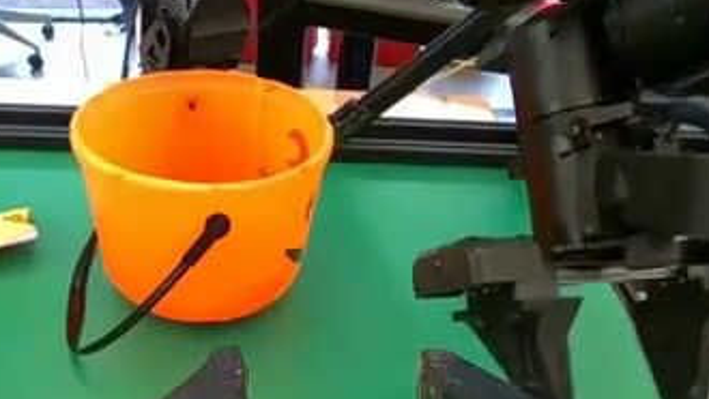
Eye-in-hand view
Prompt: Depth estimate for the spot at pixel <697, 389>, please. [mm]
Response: 351mm

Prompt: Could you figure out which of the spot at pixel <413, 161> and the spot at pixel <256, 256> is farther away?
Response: the spot at pixel <413, 161>

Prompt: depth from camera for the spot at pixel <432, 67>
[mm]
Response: 675mm

